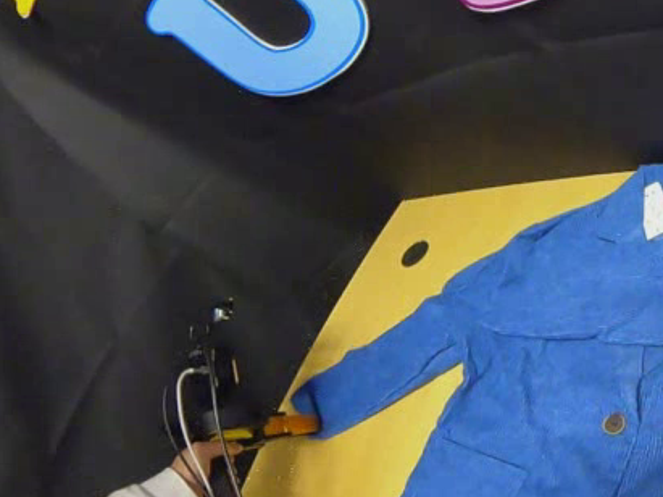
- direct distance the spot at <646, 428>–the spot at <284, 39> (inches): 26.2
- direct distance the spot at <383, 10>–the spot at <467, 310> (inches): 17.2
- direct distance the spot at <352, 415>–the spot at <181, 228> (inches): 23.3
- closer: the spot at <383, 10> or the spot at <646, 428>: spot at <646, 428>
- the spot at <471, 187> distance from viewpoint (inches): 32.7
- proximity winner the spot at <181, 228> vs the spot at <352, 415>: spot at <352, 415>
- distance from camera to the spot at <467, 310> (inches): 25.6
